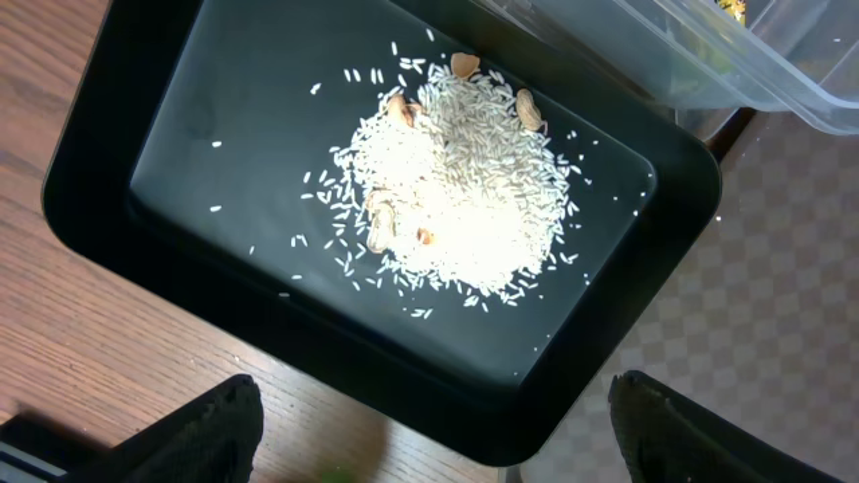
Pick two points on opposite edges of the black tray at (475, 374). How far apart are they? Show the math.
True size ≈ 27.0 cm
Edge pixels: (100, 36), (636, 318)
Apparent size = √((636 - 100)² + (318 - 36)²) = 606 px
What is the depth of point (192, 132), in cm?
22.9
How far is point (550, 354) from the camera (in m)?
0.25
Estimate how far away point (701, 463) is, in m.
0.07
